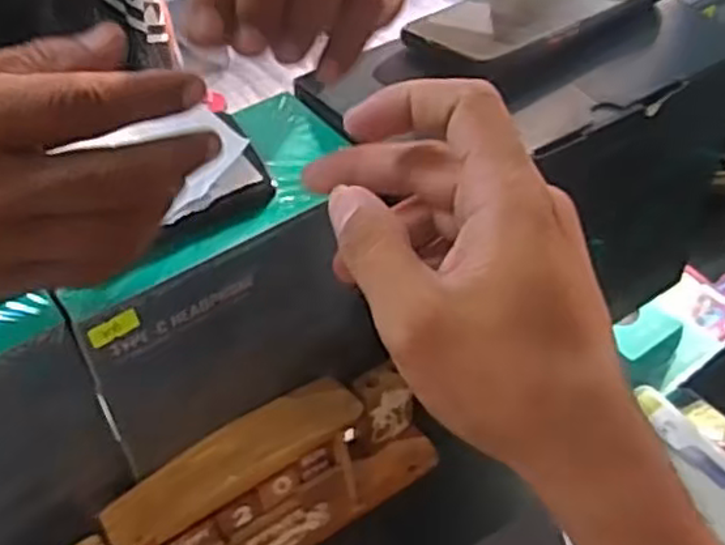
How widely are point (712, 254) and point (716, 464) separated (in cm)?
22.3

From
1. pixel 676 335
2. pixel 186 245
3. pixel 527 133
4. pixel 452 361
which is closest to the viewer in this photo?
pixel 452 361

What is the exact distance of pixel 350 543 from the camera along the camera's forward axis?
0.75 metres

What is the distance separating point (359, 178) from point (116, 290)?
120 mm

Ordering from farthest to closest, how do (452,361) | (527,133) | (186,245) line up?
(527,133) > (186,245) > (452,361)

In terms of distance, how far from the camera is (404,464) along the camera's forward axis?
0.51m

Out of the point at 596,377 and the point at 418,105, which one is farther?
the point at 418,105

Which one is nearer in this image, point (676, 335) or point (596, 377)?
point (596, 377)

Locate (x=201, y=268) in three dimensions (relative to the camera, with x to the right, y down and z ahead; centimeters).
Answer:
(-7.3, -0.2, 38.0)

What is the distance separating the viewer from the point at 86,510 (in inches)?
17.64

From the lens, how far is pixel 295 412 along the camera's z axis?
454 millimetres

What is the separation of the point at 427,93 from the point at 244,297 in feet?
0.51

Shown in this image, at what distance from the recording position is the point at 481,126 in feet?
0.92

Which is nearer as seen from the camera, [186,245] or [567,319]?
[567,319]

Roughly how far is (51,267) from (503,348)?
0.17 m

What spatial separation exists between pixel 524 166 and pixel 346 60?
3.87 inches

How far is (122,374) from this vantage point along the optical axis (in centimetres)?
38.6

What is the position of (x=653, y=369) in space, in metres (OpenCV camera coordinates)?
(0.275, 0.090, 0.791)

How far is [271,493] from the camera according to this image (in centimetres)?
46.0

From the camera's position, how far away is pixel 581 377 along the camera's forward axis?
0.26 meters

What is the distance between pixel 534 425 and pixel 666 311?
620 millimetres

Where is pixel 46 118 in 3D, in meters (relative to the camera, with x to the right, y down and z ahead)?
(-0.100, -0.049, 0.264)

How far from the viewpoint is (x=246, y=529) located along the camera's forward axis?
0.46 m
